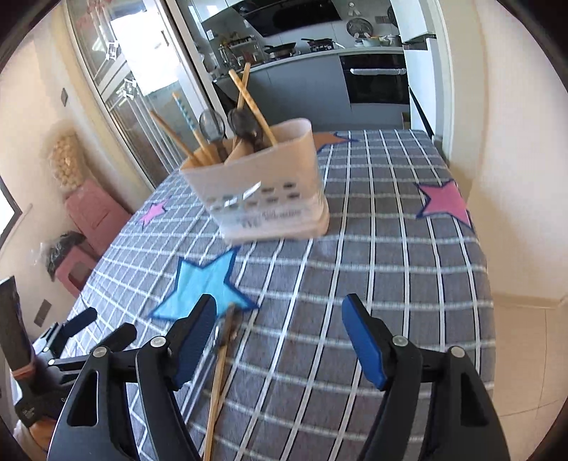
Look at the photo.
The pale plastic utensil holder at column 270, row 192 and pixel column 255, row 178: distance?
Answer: 0.023 meters
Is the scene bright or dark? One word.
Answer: Bright
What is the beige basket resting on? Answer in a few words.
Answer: A table with a grid-patterned cloth
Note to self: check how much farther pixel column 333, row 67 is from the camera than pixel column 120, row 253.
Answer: 0.884 meters
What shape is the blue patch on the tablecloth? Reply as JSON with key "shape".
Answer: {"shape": "star"}
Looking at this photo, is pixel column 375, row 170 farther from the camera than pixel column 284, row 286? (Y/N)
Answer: Y
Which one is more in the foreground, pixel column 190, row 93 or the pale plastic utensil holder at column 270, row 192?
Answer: The pale plastic utensil holder at column 270, row 192
